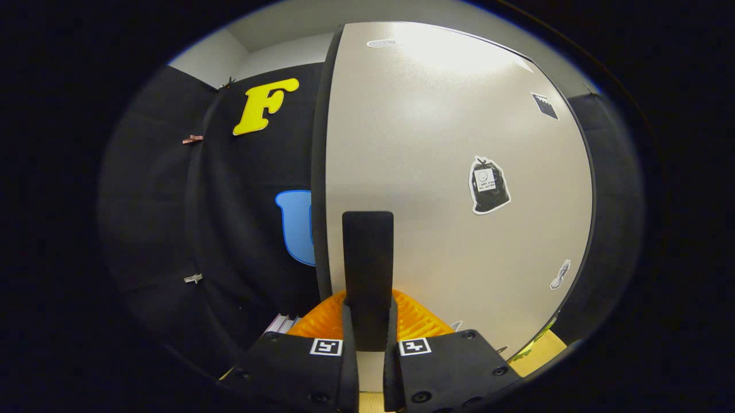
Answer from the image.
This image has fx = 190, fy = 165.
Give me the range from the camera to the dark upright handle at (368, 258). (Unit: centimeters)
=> About 11.0 cm.
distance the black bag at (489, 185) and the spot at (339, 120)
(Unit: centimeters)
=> About 14.2 cm.
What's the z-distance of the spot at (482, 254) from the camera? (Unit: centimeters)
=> About 14.6 cm.
